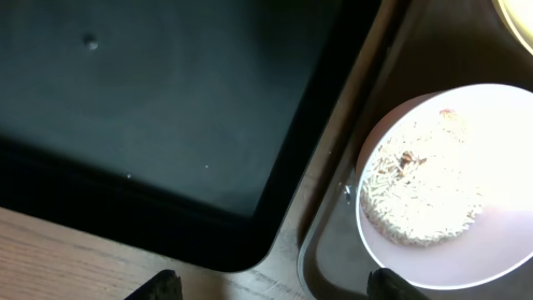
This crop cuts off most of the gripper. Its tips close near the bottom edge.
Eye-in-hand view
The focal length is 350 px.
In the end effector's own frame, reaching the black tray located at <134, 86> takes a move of 8.1 cm to the left, 2.3 cm up and 13.5 cm forward.
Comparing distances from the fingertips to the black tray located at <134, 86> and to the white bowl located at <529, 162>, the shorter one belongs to the black tray.
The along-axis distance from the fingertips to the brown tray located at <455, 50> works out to 14.4 cm.
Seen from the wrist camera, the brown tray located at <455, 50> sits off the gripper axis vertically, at 4.3 cm up.
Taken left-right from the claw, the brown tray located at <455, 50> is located 10.9 cm to the right.
